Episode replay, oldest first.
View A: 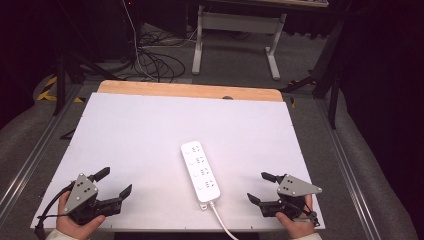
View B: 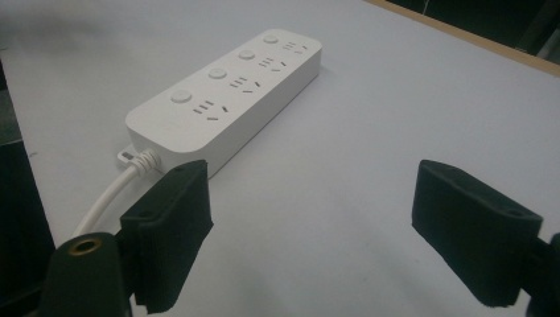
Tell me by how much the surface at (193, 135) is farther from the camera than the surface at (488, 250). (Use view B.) About 12 centimeters.
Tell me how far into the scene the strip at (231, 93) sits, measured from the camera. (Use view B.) Roughly 23 centimeters from the viewpoint.
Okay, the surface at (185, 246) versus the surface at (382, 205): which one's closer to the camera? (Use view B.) Going with the surface at (185, 246).
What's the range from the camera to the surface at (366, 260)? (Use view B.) Around 17 centimeters.
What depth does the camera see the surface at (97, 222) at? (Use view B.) It's roughly 18 centimeters from the lens.
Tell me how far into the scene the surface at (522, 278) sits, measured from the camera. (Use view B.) Approximately 7 centimeters.
